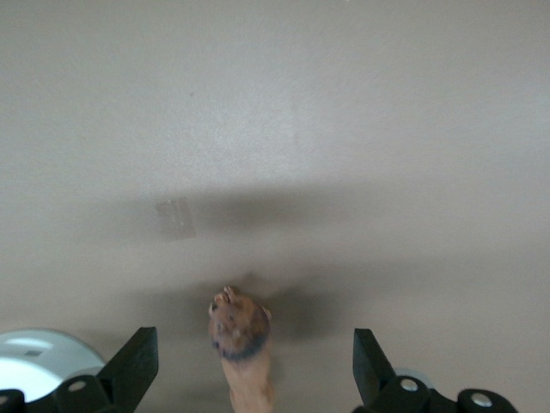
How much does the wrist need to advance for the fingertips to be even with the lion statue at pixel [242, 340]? 0.037 metres
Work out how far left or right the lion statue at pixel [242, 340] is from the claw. left by 0.011 metres
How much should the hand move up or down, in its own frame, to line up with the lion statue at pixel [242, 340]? down by 0.020 metres
